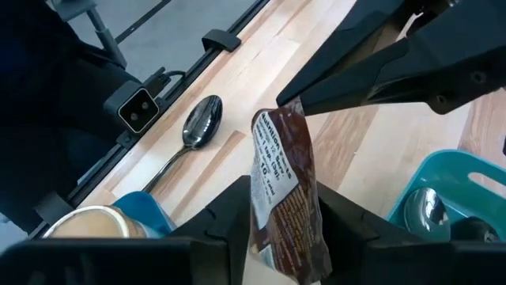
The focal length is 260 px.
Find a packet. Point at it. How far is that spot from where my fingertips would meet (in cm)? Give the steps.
Where the fingertips would meet: pixel (278, 188), depth ≈ 10.9 cm
Packet: pixel (286, 178), depth ≈ 7.5 cm
Ahead = object depth − fingertip depth = 7.5 − 10.9 = -3.4 cm
Right of the fingertips ≈ -0.1 cm
Down from the fingertips ≈ -0.9 cm
Distance = √(ahead² + right² + down²) = √((-3.4)² + (-0.1)² + (-0.9)²) = 3.5 cm
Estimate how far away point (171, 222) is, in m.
0.227
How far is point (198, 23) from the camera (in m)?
1.780
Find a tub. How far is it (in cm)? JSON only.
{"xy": [455, 176], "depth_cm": 22.0}
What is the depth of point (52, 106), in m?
0.722
